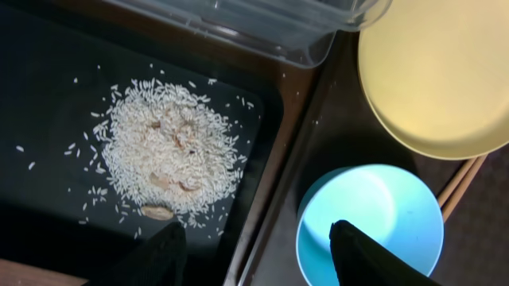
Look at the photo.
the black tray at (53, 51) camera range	0.208 metres
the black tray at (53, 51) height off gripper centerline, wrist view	up 0.048 metres
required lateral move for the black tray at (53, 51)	left
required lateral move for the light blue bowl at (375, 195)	right
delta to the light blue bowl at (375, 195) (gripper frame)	right 0.113 metres, down 0.079 metres, forward 0.125 metres
